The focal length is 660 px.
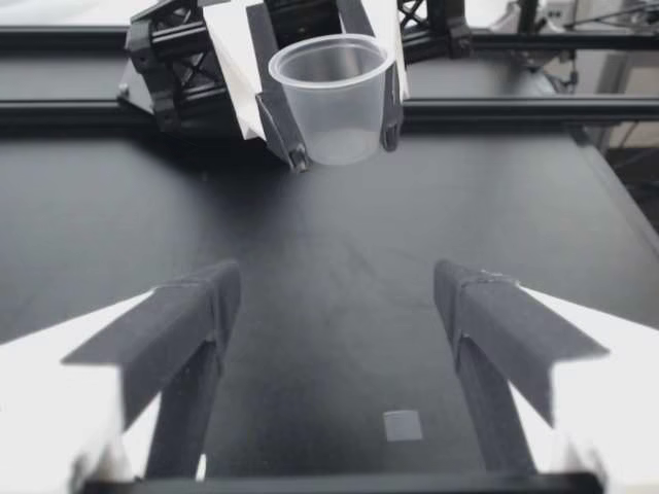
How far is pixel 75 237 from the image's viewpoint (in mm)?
457

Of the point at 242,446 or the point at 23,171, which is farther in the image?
the point at 23,171

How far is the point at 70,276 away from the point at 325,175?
20.3cm

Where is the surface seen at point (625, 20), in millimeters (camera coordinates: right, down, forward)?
(330, -268, 785)

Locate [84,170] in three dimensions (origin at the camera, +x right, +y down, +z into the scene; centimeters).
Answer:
(-21.0, -5.8, 52.0)

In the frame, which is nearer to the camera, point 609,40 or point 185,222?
point 185,222

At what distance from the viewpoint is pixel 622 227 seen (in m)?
0.48

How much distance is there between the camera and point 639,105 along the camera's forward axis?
0.61 meters

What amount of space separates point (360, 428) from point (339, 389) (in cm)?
2.7

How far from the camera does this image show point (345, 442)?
33.6 centimetres

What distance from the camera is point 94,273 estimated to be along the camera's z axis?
1.406ft

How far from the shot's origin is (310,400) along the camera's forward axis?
35.5 cm

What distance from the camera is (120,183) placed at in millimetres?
507

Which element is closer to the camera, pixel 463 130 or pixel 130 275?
pixel 130 275

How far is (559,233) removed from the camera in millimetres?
472

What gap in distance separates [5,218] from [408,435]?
32.8cm

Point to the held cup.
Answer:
(336,98)

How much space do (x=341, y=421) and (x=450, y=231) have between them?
0.584ft
